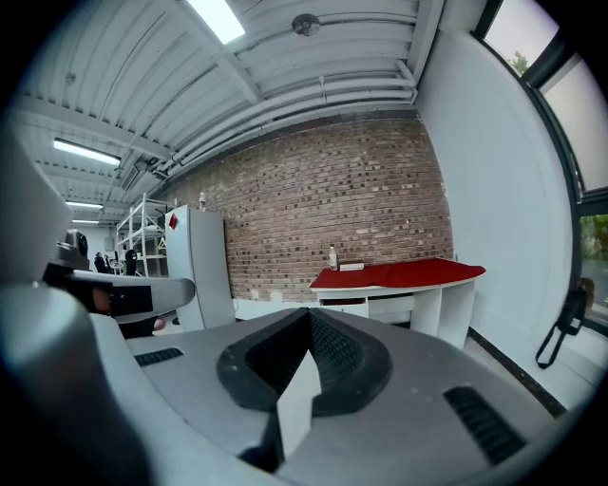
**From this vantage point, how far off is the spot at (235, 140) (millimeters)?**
About 1614 millimeters.

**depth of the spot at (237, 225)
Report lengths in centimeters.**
I'd estimate 175.0 centimeters.

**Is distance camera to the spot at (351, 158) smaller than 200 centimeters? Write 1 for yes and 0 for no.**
1

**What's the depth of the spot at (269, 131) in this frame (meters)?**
It's roughly 1.639 meters from the lens.

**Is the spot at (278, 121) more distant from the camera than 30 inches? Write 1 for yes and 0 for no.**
1

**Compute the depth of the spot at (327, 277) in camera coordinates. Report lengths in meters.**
Around 1.084 meters.

